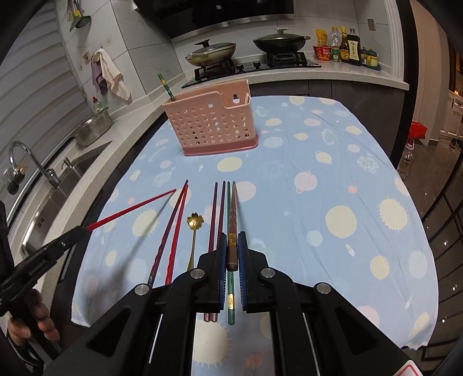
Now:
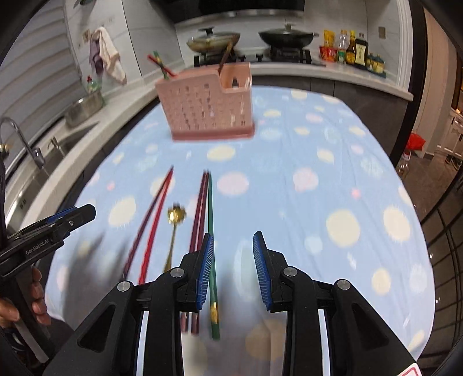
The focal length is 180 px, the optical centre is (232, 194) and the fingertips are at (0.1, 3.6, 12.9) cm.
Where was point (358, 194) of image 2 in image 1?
[355, 190]
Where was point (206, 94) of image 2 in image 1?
[210, 111]
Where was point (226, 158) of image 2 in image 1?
[234, 168]
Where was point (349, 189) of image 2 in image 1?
[346, 186]
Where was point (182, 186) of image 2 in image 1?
[197, 197]
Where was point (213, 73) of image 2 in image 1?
[215, 91]
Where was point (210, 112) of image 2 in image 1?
[216, 127]
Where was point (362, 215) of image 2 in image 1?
[359, 209]
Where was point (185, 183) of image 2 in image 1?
[200, 193]
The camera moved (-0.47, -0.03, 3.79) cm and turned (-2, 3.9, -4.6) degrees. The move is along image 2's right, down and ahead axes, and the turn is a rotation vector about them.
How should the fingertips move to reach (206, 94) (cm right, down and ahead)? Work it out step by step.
In image 1: (210, 111)
Lens distortion: too large to triangulate
Depth by eye ≈ 28.2 cm
Right of the camera ≈ -4.7 cm
Down from the camera ≈ -17.8 cm
From the fingertips = (right, down, depth) - fingertips = (-4.7, -17.8, 28.2) - (0.1, 3.6, 12.9) = (-4.8, -21.4, 15.3) cm
Between the fingers? no
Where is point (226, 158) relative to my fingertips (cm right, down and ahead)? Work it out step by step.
In image 1: (234, 168)
Lens distortion: small
Corrected for the turn = (234, 168) rotated by (2, -3.9, 4.6) degrees = (224, 161)
Disparity in y = 161 - 158 = 3 px, too small to triangulate
Depth by eye ≈ 31.1 cm
Right of the camera = (x - centre x) * depth / focal length = (226 - 232) * 31.1 / 180 = -1.0 cm
Down from the camera = (y - centre y) * depth / focal length = (158 - 194) * 31.1 / 180 = -6.2 cm
From the fingertips = (right, down, depth) - fingertips = (-1.0, -6.2, 31.1) - (0.1, 3.6, 12.9) = (-1.1, -9.8, 18.2) cm
Between the fingers? no
